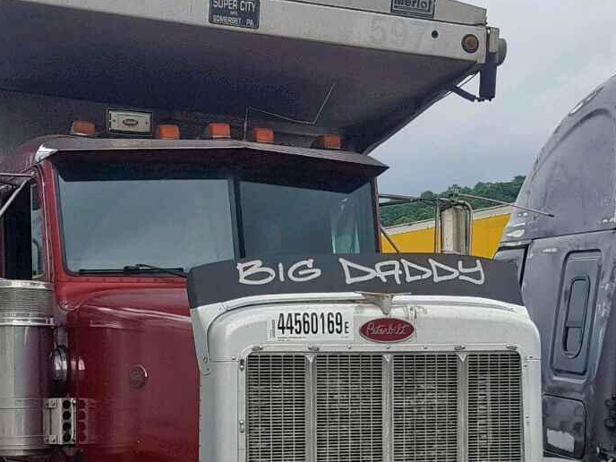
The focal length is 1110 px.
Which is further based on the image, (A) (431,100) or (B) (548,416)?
(B) (548,416)

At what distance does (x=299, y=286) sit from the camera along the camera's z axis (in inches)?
148

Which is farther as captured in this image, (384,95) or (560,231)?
(560,231)

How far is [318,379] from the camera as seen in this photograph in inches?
141

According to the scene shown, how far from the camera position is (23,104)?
20.9ft

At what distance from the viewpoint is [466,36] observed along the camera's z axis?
6.09 metres

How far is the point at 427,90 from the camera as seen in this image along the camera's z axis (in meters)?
6.48

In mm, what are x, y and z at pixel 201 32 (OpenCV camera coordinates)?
(-529, -967, 5597)

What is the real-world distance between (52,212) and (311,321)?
1.70 m

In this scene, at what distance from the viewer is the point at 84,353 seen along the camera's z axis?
4538 millimetres

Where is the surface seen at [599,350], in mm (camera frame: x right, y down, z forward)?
(1941, 801, 7482)

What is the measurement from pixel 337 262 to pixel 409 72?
267 cm

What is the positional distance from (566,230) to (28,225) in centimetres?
466

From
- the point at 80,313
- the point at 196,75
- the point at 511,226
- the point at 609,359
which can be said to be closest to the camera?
the point at 80,313

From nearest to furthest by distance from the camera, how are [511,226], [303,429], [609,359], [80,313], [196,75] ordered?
[303,429] → [80,313] → [196,75] → [609,359] → [511,226]

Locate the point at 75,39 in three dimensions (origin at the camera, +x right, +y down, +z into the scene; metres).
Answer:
(-1.16, -0.94, 5.63)

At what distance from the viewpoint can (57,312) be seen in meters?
4.69

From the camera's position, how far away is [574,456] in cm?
773

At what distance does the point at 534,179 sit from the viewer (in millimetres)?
9238

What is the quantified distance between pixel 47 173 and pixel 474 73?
2541mm

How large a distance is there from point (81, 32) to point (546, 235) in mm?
4468

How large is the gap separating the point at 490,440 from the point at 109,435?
1.52m
